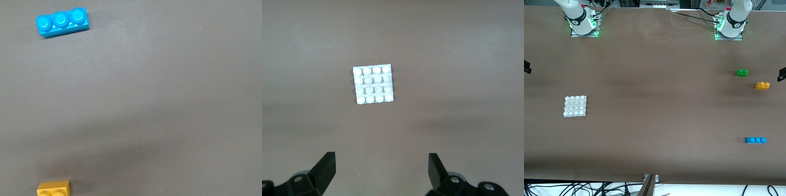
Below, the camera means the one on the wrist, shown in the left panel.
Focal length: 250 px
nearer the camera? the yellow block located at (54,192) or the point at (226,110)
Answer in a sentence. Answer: Looking at the yellow block located at (54,192) and the point at (226,110), what sits nearer the lens is the yellow block located at (54,192).
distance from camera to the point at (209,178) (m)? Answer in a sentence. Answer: The camera is separated from the point at (209,178) by 0.576 metres.
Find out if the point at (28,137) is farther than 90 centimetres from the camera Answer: no
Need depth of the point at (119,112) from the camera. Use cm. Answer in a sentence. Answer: The point at (119,112) has a depth from the camera of 53.5 centimetres.
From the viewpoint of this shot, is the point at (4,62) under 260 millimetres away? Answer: no
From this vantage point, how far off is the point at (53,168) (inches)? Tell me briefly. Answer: The point at (53,168) is at a depth of 20.7 inches.
